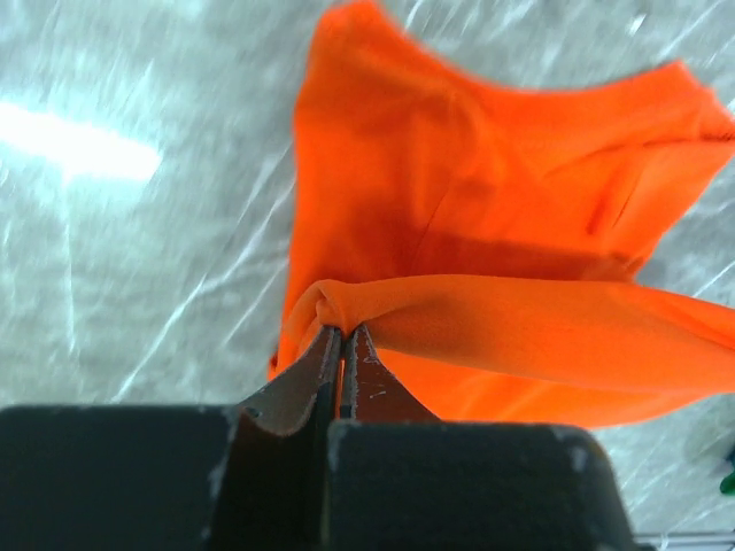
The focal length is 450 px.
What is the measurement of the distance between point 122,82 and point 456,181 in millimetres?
152

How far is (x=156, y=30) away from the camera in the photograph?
0.550 feet

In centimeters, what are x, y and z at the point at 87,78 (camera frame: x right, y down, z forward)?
(-10.6, -7.6, 16.9)

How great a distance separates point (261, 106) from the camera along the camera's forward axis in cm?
19.1

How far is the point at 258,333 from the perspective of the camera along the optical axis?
248mm

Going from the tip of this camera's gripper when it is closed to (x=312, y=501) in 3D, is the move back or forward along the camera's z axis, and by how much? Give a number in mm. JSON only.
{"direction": "back", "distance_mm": 89}

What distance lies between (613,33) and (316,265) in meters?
0.183

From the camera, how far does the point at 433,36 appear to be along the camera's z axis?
0.194m

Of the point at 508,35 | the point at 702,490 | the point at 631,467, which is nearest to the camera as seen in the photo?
the point at 508,35

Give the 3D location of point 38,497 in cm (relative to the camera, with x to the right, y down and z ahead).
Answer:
(-2.2, 1.5, 3.0)

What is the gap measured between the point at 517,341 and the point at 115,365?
201 mm

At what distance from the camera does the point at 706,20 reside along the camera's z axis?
0.735ft

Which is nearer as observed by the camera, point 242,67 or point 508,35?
point 242,67

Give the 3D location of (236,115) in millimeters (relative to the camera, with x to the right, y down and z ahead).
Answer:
(-55, -69, 190)

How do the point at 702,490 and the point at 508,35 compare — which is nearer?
the point at 508,35

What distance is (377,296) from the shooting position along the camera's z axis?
0.539 ft

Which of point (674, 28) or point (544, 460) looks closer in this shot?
point (544, 460)

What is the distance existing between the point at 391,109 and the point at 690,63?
167 millimetres

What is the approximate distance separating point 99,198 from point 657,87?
27.7cm

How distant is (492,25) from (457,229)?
9.6 centimetres

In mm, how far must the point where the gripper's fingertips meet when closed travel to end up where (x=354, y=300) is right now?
13

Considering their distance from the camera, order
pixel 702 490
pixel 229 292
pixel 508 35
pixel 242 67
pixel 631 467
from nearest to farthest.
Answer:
pixel 242 67, pixel 508 35, pixel 229 292, pixel 631 467, pixel 702 490

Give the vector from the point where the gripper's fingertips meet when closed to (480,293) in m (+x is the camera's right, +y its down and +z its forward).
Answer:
(0.053, -0.012, 0.035)

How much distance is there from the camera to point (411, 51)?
0.632 ft

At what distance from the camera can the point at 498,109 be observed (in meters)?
0.216

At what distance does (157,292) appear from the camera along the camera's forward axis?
220 millimetres

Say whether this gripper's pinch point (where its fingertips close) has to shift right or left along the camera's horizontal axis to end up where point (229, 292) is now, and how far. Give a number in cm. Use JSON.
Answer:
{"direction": "left", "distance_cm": 6.4}
